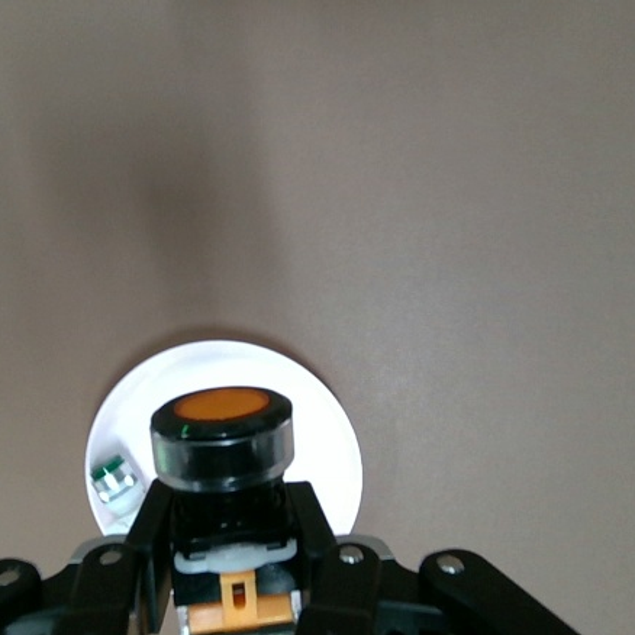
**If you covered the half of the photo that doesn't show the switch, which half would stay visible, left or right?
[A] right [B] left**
B

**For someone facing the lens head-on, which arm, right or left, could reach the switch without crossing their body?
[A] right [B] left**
A

